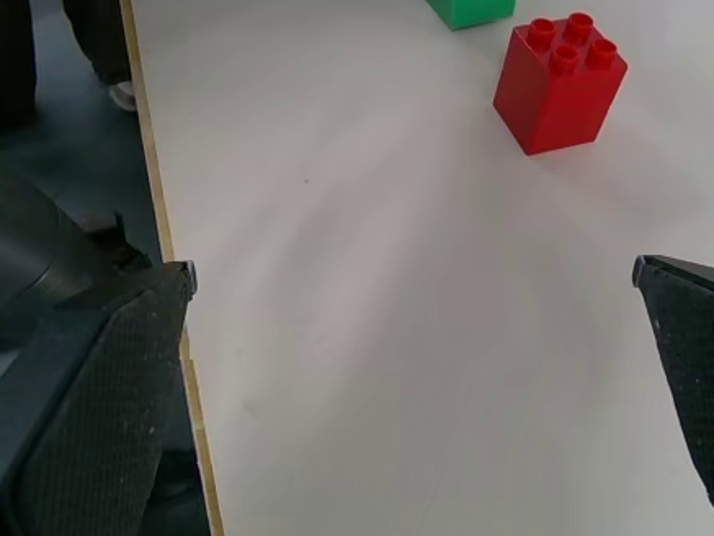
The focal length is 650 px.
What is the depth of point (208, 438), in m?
0.169
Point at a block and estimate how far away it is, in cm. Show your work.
Location: (564, 72)
Opposite edges: (495, 95), (626, 67)
Apparent size = √((626 - 495)² + (95 - 67)²) = 134 px
Actual size ≈ 4.9 cm
Distance from the camera = focal length × actual size / apparent size = 650 × 4.9 / 134 = 23.8 cm
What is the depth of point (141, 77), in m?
0.255
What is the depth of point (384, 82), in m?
0.261
